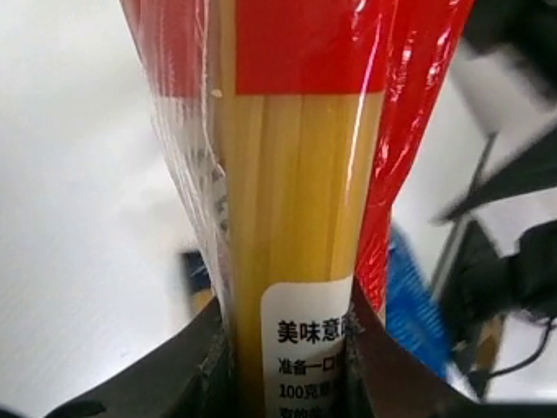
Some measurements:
Order the surface at 516,381 and the surface at 62,296 by distance to the camera: which is closest?
Options: the surface at 516,381 | the surface at 62,296

the surface at 62,296

From this vantage point, how far off is the surface at 85,377?
Options: 7.7 inches | 14.9 inches | 3.9 inches | 29.0 inches

14.9 inches

Compute the depth of the surface at 384,2 in camera coordinates.
Options: 9.0 inches | 5.7 inches | 3.6 inches

3.6 inches

